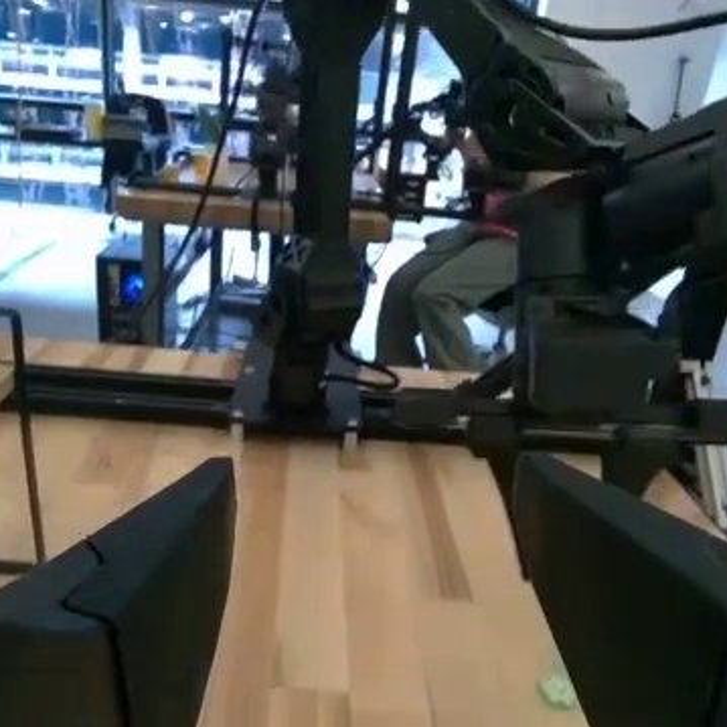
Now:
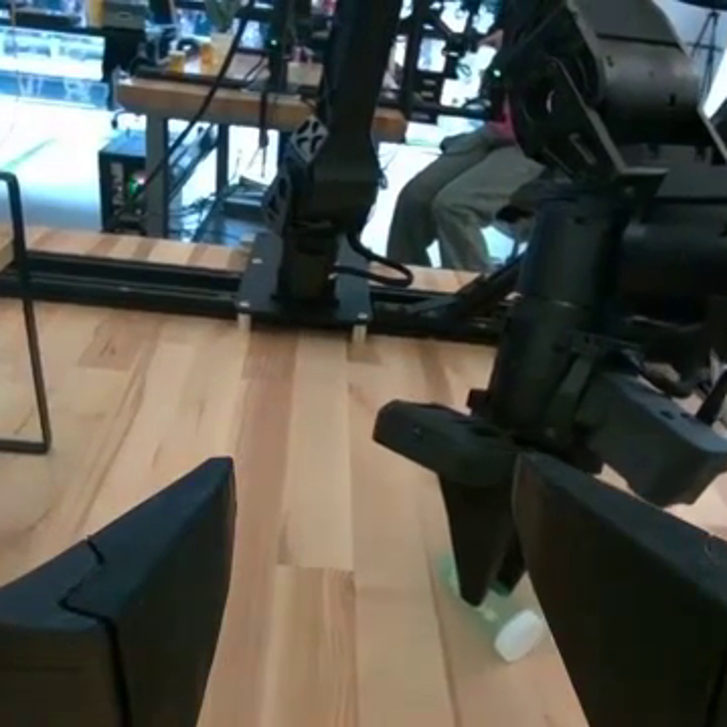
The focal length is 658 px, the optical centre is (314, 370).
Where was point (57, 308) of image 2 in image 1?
[54, 422]
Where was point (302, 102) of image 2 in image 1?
[291, 208]
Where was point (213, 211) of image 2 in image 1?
[208, 308]
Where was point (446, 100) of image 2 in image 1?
[429, 201]
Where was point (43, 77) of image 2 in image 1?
[44, 183]
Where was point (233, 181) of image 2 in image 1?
[227, 279]
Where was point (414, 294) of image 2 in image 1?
[402, 397]
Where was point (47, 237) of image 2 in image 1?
[46, 349]
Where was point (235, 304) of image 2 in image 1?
[229, 414]
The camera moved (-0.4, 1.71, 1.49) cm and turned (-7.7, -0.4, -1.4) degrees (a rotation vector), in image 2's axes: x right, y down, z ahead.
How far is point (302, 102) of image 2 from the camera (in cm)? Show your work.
In image 1: (291, 208)
Lens distortion: small
With the camera's turn undone = (291, 208) rotated by (7.7, 0.4, 1.4) degrees = (300, 110)
Disparity in y = 110 - 102 = 8 px, too small to triangulate
Depth ≈ 172.0 cm
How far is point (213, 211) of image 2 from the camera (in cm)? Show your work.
In image 1: (208, 308)
Lens distortion: small
With the camera's turn undone = (208, 308) rotated by (7.7, 0.4, 1.4) degrees = (213, 215)
Disparity in y = 215 - 211 = 4 px, too small to triangulate
Depth ≈ 277.6 cm
